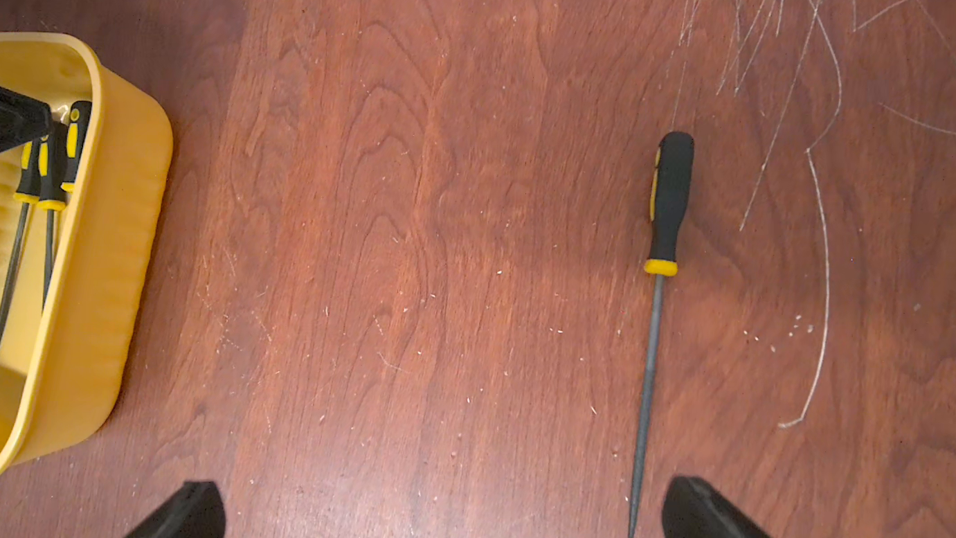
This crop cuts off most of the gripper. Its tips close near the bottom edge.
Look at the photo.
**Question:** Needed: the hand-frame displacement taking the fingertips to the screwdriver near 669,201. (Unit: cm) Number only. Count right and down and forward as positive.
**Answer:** 9.8, -1.1, 13.2

